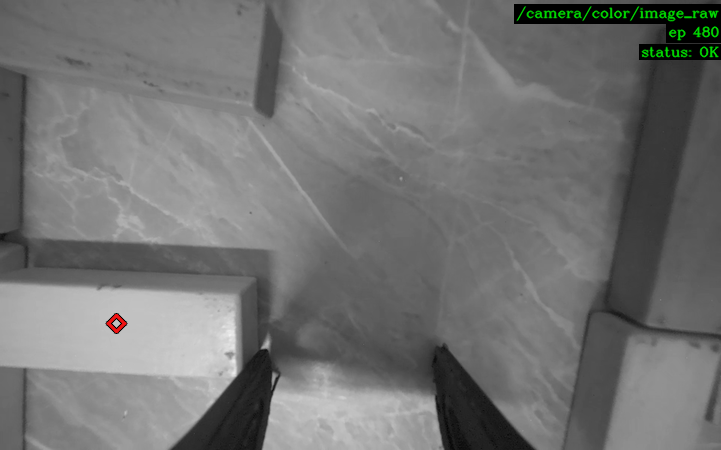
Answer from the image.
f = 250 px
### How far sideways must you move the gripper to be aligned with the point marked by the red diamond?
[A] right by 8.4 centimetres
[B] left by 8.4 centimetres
B

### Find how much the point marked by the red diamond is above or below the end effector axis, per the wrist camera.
up by 1.7 centimetres

